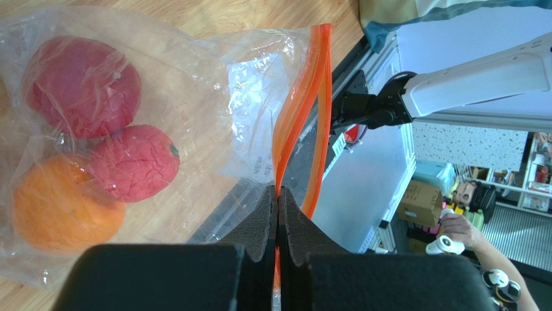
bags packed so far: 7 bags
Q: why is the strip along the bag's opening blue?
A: it isn't blue, the strip along the bag's opening is orange.
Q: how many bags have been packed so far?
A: 7 bags
Q: What's the camera depth reading for the wooden table at pixel (214, 16)? Measure in meters. Just the number.
A: 0.341
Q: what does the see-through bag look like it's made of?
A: clear plastic
Q: Tell me the distance from the viewpoint to the spot at pixel (246, 198). Measure in meters. Just the number.
A: 0.441
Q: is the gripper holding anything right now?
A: it's at the orange-edged opening of a clear bag, and seems to be pinching it.
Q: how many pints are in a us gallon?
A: 8 pints
